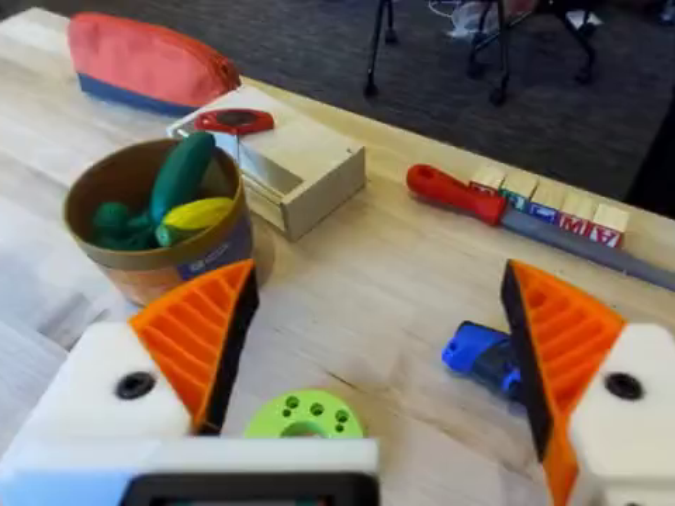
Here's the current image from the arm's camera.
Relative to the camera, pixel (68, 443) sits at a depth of 0.105 m.
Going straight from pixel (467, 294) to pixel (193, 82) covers 0.402 m.
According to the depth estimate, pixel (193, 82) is 0.612 m from the camera.
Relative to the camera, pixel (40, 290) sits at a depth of 0.493 m.
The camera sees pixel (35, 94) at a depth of 0.715 m.
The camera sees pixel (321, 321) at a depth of 0.450 m.
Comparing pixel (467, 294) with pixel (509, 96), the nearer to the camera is pixel (467, 294).
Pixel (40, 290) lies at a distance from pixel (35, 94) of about 0.358 m.
